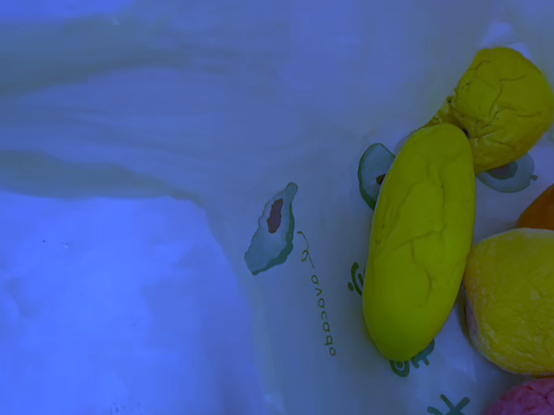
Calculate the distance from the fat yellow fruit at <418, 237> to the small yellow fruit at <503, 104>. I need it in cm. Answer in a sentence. I'd say 9.2 cm.
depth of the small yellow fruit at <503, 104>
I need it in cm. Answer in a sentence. It's about 25.5 cm away.
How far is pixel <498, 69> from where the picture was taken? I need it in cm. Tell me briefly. 25.9 cm, roughly.
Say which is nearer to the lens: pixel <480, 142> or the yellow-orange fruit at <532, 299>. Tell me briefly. Should be the yellow-orange fruit at <532, 299>.
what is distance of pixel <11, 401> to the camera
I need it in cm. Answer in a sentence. I'd estimate 18.1 cm.
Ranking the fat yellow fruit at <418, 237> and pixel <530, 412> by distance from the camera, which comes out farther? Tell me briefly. The fat yellow fruit at <418, 237>.
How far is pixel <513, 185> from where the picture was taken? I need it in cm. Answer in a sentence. Pixel <513, 185> sits about 31.7 cm away.
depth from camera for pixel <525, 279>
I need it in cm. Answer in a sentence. I'd estimate 21.1 cm.
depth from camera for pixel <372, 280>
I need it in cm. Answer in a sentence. Its depth is about 22.7 cm.
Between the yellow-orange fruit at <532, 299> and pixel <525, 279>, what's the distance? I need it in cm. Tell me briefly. Looks like 0.9 cm.
